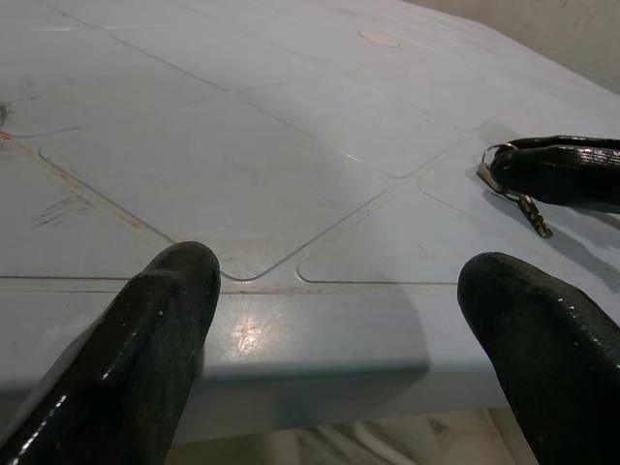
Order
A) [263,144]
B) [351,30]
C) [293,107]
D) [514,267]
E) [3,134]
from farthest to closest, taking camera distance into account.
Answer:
[351,30], [293,107], [263,144], [3,134], [514,267]

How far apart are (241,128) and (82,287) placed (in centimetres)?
11.7

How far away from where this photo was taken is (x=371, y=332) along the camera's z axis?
4.77 inches

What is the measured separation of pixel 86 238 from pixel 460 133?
0.244 meters

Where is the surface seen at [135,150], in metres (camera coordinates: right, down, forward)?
(-0.073, -0.035, 0.161)

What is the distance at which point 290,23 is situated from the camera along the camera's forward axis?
39.0 centimetres

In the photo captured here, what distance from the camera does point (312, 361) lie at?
0.110 meters

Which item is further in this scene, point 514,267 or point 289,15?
point 289,15

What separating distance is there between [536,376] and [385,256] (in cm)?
8.2

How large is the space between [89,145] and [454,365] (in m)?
0.158

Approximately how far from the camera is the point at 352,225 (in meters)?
0.161

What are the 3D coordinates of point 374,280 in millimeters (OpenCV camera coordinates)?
(21, 16, 140)

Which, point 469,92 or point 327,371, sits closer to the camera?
point 327,371

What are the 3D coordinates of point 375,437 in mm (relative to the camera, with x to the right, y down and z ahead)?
(132, 433, 843)

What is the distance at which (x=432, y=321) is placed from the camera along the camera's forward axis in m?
0.131

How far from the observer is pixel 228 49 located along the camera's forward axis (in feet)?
0.926

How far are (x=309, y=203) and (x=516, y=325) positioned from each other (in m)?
0.100

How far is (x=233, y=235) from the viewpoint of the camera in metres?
0.138

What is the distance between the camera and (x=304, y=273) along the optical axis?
0.437 ft

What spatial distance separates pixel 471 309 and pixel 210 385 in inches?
2.71

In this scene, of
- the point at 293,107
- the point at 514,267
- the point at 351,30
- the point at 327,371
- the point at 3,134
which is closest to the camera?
the point at 514,267

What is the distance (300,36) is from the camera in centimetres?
36.3

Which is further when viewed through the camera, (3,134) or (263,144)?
(263,144)
